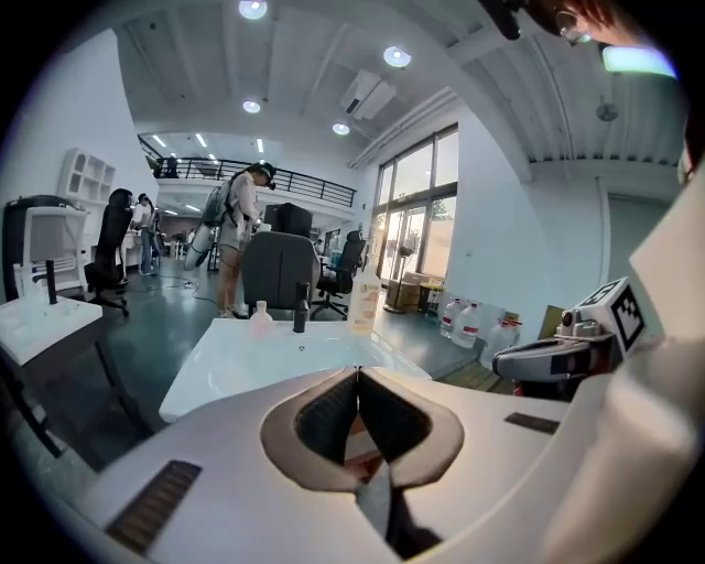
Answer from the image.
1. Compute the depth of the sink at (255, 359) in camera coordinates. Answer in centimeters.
Somewhere near 38 centimeters.
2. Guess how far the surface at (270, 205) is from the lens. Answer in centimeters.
It's about 164 centimeters away.
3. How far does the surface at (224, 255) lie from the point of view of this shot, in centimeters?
I'd estimate 119 centimeters.
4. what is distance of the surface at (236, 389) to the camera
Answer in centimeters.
Somewhere near 27 centimeters.
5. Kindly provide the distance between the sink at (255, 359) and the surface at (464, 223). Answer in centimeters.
Around 331 centimeters, point to point.
